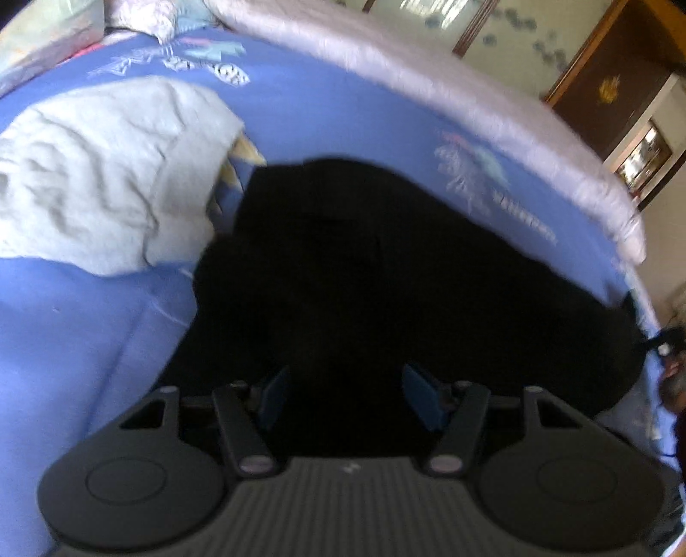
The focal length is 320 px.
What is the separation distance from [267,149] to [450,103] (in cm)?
57.9

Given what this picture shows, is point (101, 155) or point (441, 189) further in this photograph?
point (441, 189)

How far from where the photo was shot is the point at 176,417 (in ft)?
0.239

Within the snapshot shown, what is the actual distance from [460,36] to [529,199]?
5.204 feet

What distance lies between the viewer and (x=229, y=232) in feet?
0.711

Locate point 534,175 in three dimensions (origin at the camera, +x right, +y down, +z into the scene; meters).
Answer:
(0.504, -0.326, 0.729)

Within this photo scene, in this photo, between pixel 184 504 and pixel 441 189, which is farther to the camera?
pixel 441 189

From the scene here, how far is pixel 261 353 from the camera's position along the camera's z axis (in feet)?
0.530

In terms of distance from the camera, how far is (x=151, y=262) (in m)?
0.167

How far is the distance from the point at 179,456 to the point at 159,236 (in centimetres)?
15.6

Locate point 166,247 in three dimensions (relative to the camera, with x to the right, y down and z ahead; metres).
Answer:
(-0.114, -0.028, 0.172)

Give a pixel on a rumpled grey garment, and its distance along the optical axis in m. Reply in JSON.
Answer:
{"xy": [107, 172], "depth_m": 0.165}

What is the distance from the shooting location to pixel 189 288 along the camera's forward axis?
0.183m

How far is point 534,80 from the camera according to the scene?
1420mm

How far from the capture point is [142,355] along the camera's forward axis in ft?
0.482

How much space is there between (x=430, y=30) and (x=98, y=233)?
205.9 cm

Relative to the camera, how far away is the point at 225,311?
0.552 feet

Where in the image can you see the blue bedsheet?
(77, 343)

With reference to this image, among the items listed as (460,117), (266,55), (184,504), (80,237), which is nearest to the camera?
(184,504)
